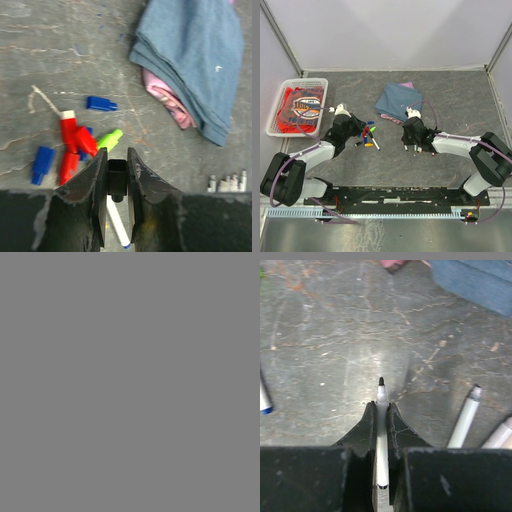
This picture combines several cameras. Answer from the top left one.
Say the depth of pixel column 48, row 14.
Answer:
7.5 inches.
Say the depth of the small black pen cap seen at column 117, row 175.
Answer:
5.0 inches.
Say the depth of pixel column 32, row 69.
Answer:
7.1 inches.
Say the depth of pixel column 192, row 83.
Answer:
10.5 inches.
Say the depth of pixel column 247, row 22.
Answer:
18.4 inches.
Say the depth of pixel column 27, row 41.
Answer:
7.1 inches.
